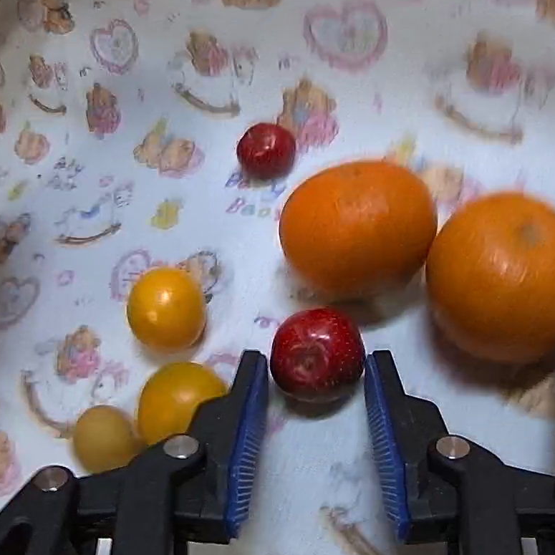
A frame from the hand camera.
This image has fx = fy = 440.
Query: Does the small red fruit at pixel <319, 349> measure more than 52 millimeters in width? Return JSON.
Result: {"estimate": false}
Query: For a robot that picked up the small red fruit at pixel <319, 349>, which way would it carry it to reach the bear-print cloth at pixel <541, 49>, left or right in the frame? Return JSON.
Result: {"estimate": "right"}
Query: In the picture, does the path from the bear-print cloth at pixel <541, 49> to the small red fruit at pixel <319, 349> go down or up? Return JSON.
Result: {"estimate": "down"}
